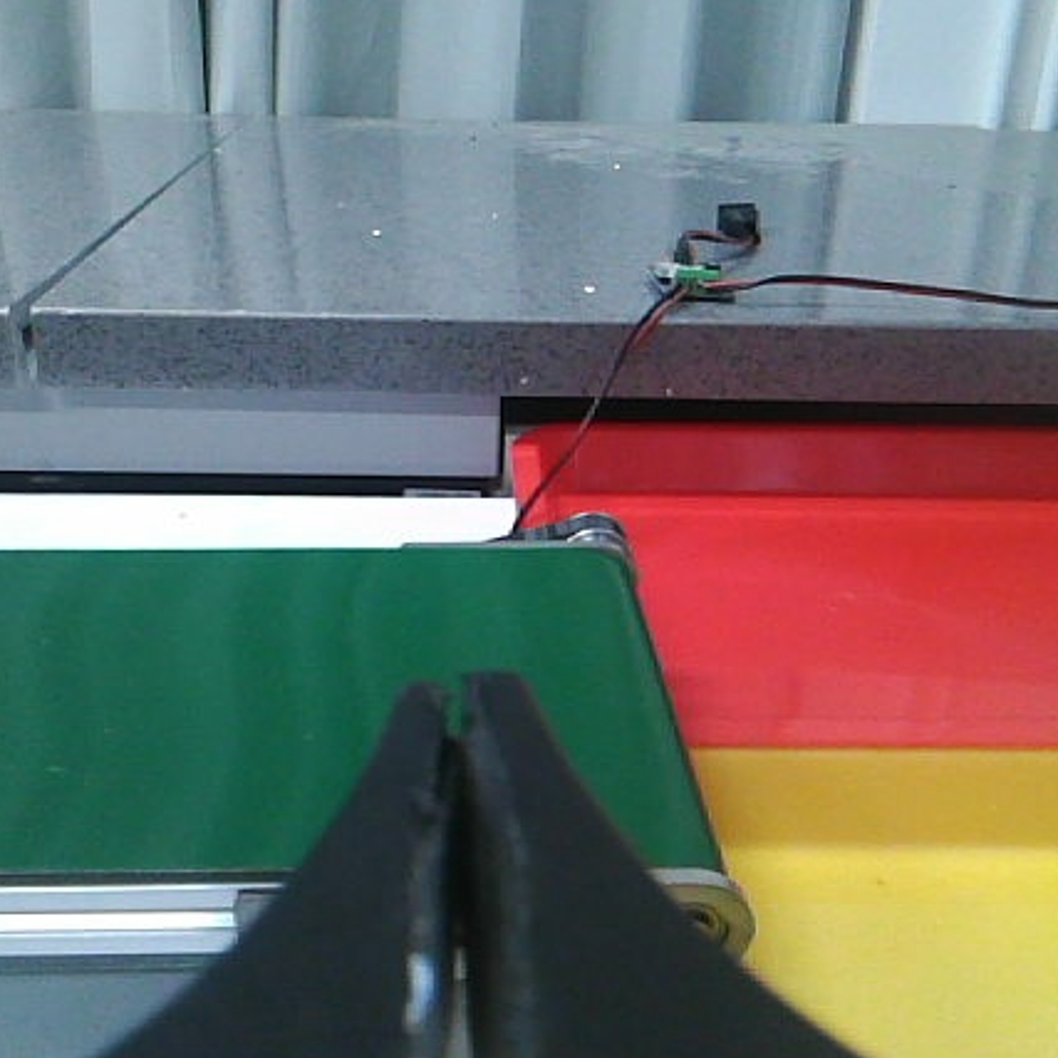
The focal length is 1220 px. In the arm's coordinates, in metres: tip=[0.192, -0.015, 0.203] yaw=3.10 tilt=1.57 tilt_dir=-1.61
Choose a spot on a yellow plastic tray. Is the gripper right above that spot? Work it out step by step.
Yellow plastic tray: at (1007, 868)
Where the gripper would land: below the picture
Offset right in the picture: about 0.157 m
Offset up in the picture: about 0.203 m
Picture right, in the arm's axes = (cos(yaw), sin(yaw)) = (cos(3.10), sin(3.10)) = (-0.999, 0.042)
Picture up, in the arm's axes = (-sin(yaw), cos(yaw)) = (-0.042, -0.999)
Move = offset right * picture right + offset up * picture up = 0.157 * (-0.999, 0.042) + 0.203 * (-0.042, -0.999) = (-0.165, -0.196) m
Target = tip + move = (0.192, -0.015) + (-0.165, -0.196) = (0.027, -0.211) m
Distance to move = sqrt((-0.165)^2 + (-0.196)^2) = 0.256 m
Lined up (within 0.02 m)? 0.256 >= 0.02, so no
